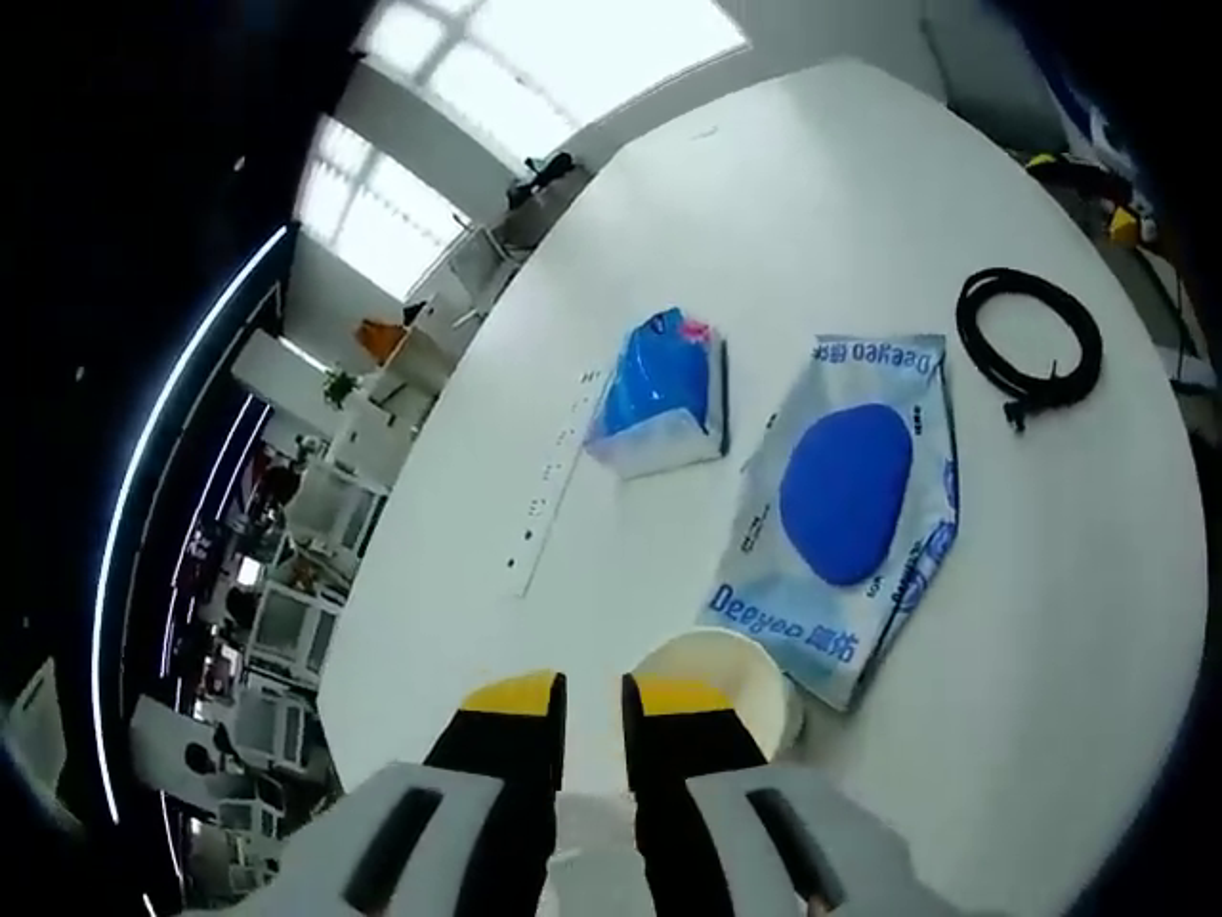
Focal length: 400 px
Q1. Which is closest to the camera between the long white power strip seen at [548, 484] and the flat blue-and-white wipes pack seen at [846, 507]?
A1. The flat blue-and-white wipes pack, I think.

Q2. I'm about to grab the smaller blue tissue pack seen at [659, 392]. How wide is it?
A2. Best guess: 9.9cm.

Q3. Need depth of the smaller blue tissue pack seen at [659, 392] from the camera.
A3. Looks like 29.6cm.

